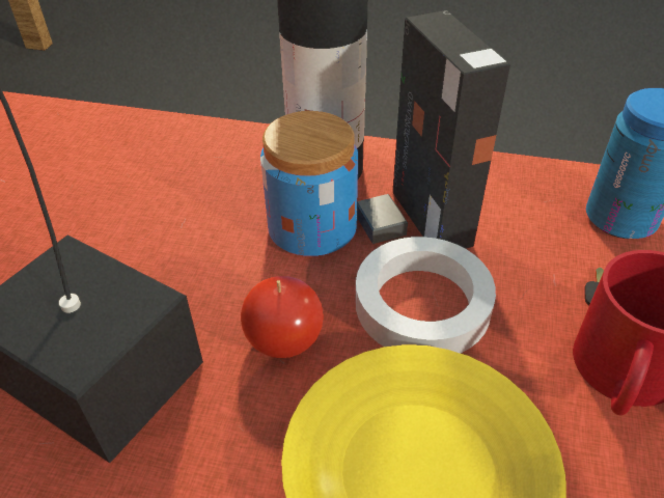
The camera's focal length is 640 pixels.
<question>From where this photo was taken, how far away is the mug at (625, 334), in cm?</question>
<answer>About 42 cm</answer>
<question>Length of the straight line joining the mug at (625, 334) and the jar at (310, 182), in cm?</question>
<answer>About 25 cm</answer>
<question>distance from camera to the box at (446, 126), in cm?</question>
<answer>About 48 cm</answer>
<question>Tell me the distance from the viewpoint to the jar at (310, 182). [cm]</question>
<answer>About 50 cm</answer>
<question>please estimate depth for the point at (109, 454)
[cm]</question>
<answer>About 42 cm</answer>
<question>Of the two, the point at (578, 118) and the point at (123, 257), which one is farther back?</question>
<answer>The point at (578, 118)</answer>
